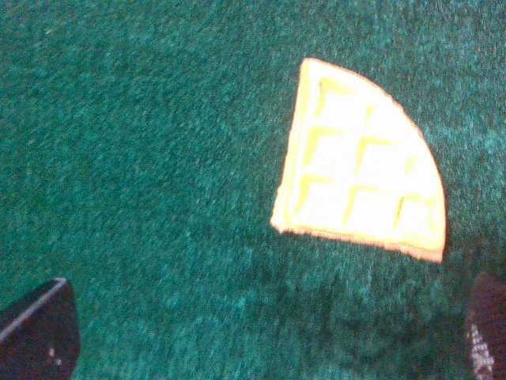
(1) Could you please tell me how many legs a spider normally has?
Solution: Eight legs
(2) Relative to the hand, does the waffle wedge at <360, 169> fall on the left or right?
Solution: right
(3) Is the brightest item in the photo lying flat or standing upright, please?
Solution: Lying flat
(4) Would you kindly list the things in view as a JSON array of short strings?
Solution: ["yellow waffle wedge", "green carpet-like surface", "dark gripper finger at lower left", "dark gripper finger at lower right"]
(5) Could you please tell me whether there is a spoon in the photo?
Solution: No, there isn't.
